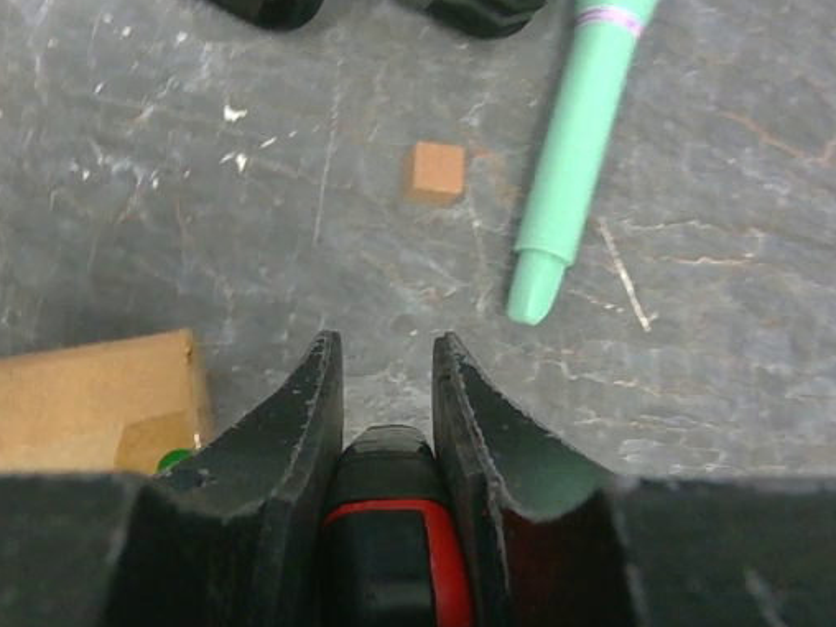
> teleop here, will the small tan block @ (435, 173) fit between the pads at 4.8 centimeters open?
Yes
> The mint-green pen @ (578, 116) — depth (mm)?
377 millimeters.
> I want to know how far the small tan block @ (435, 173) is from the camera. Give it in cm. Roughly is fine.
36 centimeters.
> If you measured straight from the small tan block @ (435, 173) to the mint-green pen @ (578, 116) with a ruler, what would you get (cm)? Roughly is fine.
It's about 9 centimeters.
